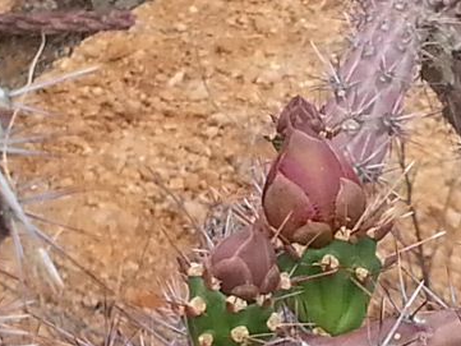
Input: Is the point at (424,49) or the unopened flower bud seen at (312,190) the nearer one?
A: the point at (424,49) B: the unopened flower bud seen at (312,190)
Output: B
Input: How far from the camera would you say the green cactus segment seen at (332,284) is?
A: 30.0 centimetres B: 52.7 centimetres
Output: A
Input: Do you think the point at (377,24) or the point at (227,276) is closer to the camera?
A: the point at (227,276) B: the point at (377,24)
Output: A
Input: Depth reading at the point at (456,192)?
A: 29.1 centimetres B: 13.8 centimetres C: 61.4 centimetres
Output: C
